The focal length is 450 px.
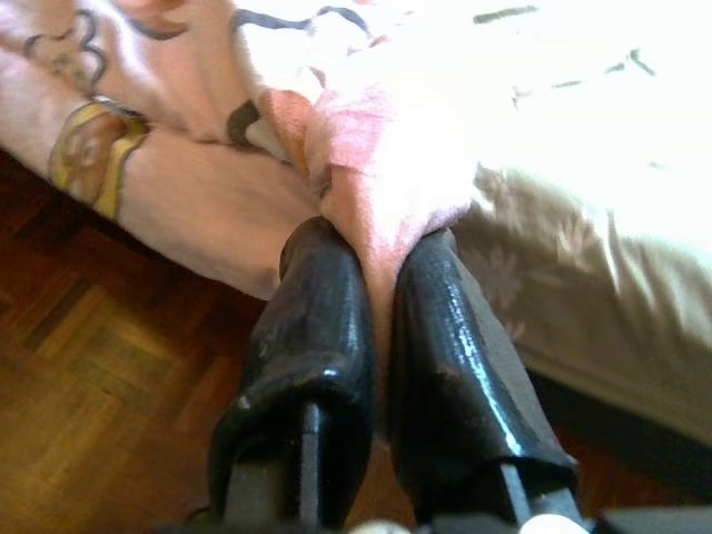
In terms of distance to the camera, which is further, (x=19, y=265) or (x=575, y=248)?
(x=19, y=265)

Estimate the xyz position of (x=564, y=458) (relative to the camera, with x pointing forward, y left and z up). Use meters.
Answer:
(0.070, -0.034, -0.031)

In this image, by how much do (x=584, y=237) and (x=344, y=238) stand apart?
44.3 cm

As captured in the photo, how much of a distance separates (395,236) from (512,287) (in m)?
0.47

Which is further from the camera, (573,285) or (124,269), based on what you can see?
(124,269)

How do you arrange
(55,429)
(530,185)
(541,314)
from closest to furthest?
(530,185), (541,314), (55,429)

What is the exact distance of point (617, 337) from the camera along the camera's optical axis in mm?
497

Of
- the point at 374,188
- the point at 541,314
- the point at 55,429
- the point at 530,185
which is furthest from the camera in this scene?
the point at 55,429

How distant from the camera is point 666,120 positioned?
51.5 centimetres

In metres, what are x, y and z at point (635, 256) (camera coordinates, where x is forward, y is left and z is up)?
(0.446, -0.288, 0.004)

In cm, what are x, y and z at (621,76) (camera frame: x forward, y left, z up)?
(53.0, -32.5, 22.2)

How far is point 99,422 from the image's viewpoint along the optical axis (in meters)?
0.68

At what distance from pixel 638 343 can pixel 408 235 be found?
0.53m

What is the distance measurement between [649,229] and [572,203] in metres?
0.09

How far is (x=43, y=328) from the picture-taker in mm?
734

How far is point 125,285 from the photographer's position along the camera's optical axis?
0.80m

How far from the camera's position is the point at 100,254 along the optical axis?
814 mm

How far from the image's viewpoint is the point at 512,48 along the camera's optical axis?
504 mm

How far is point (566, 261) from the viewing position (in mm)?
453

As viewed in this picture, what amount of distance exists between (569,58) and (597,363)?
0.37m

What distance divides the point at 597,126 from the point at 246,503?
54.5cm

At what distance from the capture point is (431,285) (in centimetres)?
6.2

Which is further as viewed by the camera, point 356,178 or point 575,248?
point 575,248
